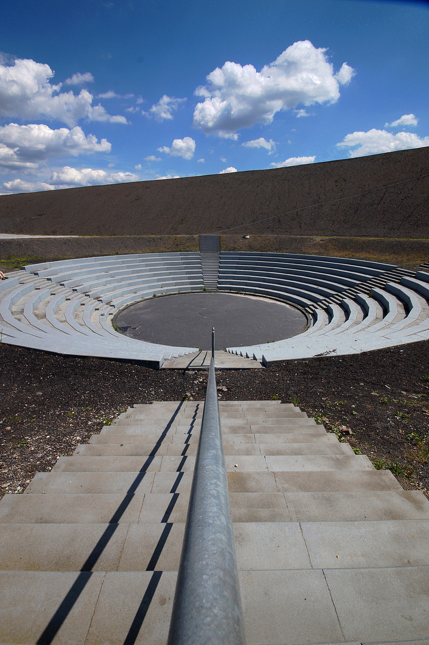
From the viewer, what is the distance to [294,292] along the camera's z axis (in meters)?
19.7

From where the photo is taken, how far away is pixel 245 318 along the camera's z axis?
52.2ft

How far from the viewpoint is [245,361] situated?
8.91 metres

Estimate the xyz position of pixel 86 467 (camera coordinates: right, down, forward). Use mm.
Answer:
(-1344, 1526, 3324)

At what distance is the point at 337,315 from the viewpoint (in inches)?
590

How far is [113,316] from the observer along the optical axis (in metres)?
16.6

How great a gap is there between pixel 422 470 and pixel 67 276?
20.0 m

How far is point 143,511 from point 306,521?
118 cm

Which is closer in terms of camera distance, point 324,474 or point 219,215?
point 324,474

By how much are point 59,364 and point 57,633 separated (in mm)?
6725

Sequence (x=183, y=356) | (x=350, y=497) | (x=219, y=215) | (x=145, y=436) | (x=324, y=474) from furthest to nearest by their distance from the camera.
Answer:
1. (x=219, y=215)
2. (x=183, y=356)
3. (x=145, y=436)
4. (x=324, y=474)
5. (x=350, y=497)

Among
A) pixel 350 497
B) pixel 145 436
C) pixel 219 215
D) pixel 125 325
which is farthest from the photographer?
pixel 219 215

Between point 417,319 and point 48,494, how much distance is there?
12750 millimetres

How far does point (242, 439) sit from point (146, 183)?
44.2 metres

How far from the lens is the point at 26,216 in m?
39.8

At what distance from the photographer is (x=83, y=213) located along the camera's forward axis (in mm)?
38438

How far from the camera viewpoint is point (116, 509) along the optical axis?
2420 mm

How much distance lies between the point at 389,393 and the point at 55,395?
21.5 ft

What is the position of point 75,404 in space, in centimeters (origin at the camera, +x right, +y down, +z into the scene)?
(-258, 152, 588)

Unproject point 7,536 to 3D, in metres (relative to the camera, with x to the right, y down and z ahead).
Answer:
(-1.36, 1.41, 2.09)

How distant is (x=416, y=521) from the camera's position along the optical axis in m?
2.11

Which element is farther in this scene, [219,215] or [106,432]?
[219,215]

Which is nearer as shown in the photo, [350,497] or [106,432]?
[350,497]
